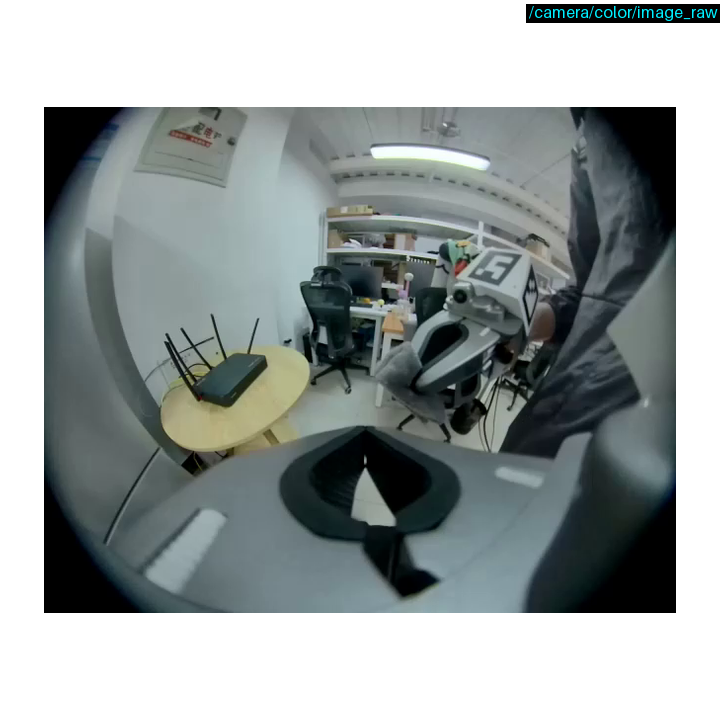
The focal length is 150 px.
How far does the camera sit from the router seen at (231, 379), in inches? ~14.4 in.
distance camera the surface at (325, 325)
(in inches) ~45.7 in.
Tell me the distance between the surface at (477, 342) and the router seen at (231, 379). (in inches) ~22.3 in.
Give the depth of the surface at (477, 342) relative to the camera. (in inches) ~4.6 in.
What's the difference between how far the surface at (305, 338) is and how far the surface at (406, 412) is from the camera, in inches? ~18.3 in.
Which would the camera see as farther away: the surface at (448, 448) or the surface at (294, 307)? The surface at (294, 307).
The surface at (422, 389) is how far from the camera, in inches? ~4.7 in.
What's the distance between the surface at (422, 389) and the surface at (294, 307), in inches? ~63.4 in.
